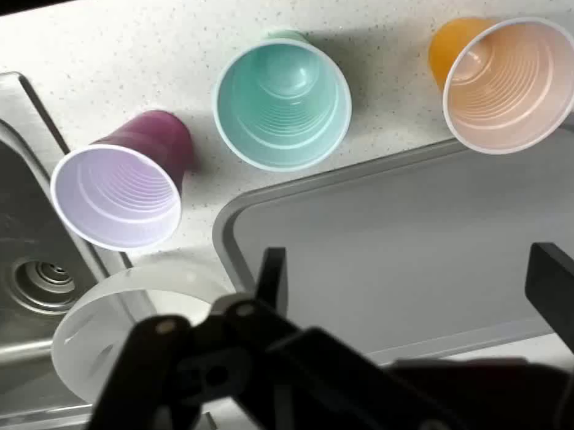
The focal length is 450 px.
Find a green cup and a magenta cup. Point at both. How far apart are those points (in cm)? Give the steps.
Green cup: pixel (282, 99), depth ≈ 41.0 cm
Magenta cup: pixel (118, 176), depth ≈ 39.5 cm
Gap across the image ≈ 16.0 cm
Depth gap = 41.0 − 39.5 = 1.5 cm
Total distance = √(gap across the image² + depth gap²) = √(16.0² + 1.5²) = 16.1 cm
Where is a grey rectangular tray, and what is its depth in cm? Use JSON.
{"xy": [407, 229], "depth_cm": 49.8}
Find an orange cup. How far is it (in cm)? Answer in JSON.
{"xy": [506, 65], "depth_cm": 38.1}
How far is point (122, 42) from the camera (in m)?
0.384
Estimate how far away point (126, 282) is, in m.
0.428
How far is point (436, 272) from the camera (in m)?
0.533
